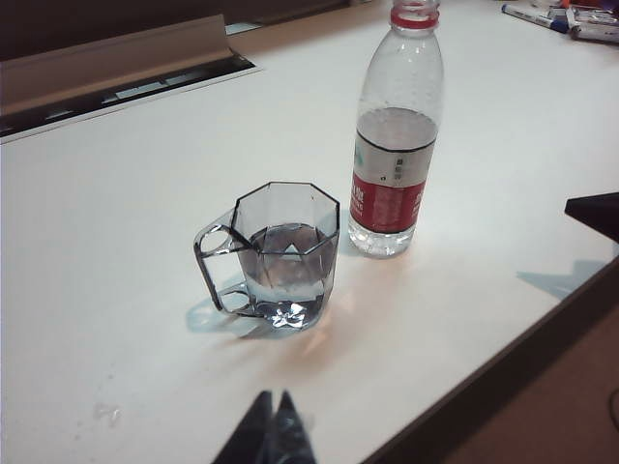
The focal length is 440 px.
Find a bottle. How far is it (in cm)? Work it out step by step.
Pixel: (400, 103)
Edges: (357, 124), (437, 131)
Apparent span = √((437 - 357)² + (131 - 124)²) = 80 px
Actual span ≈ 6.3 cm
Distance = focal length · actual span / apparent span = 440 · 6.3 / 80 = 34.6 cm
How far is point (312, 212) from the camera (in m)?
0.34
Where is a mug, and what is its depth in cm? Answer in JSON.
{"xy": [282, 227], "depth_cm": 35.5}
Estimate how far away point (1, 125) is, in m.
0.59
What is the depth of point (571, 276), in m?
0.41
